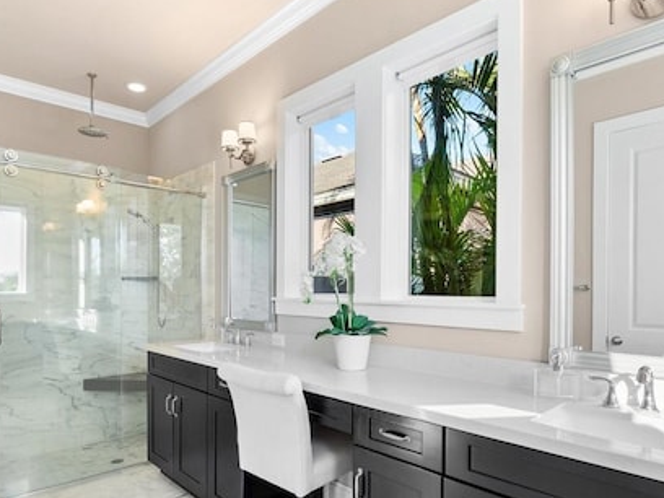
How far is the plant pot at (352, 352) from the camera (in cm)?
206.1
